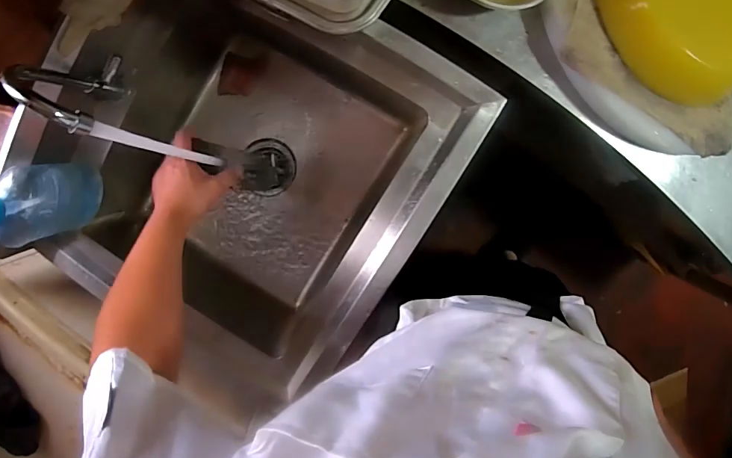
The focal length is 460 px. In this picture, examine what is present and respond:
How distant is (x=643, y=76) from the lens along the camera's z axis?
1.800ft

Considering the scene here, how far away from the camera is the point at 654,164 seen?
0.652 meters

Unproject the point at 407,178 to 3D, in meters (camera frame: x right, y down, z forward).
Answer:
(0.060, -0.073, 0.661)

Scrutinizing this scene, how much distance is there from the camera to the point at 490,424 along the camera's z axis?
0.995ft

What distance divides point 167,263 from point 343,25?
35.4 cm

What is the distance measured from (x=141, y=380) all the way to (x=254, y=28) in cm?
73.1

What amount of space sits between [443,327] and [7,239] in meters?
0.581

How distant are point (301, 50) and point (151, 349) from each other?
0.654 metres

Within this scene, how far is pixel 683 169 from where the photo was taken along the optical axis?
2.162ft

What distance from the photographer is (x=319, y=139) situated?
905 millimetres

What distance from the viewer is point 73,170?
0.593m

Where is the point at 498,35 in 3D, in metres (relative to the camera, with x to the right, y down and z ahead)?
(0.196, -0.288, 0.616)

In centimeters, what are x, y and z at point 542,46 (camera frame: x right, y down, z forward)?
(27.1, -28.1, 62.6)

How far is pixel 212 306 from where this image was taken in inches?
37.52

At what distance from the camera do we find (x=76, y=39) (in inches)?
19.60

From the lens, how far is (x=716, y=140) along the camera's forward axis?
582 mm

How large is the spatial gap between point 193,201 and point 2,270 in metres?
0.414
